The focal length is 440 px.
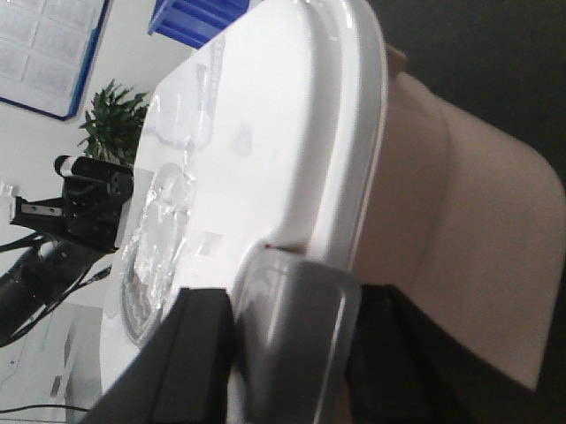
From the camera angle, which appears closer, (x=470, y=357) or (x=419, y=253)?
(x=470, y=357)

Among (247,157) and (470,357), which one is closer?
(470,357)

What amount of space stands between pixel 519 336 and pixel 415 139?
0.268 feet

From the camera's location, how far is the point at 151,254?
186 millimetres

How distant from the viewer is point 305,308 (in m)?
0.086

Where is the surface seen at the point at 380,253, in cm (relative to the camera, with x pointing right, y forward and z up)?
(2.8, 12.1, -1.6)

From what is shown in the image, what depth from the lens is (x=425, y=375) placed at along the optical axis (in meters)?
0.073

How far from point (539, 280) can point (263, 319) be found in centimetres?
11.1

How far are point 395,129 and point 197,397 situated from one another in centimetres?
8.4

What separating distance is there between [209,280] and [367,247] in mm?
48

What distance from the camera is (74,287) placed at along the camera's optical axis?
1.548 feet

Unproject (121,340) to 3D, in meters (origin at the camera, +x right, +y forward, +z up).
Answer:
(-0.073, 0.201, -0.066)

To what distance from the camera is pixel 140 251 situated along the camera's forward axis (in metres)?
0.201

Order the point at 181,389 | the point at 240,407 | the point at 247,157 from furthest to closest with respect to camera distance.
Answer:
1. the point at 247,157
2. the point at 240,407
3. the point at 181,389

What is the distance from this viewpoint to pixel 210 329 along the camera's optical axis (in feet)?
0.278

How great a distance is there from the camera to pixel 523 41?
24.8cm

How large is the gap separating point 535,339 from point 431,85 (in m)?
0.202

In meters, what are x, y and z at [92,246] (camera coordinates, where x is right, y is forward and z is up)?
(-0.192, 0.447, -0.052)

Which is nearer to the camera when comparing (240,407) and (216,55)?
(240,407)

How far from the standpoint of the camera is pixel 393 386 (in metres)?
0.072

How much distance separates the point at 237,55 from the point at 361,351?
0.110 meters

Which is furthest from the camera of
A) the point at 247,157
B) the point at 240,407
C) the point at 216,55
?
the point at 216,55

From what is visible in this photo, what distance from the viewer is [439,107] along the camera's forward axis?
0.144 meters
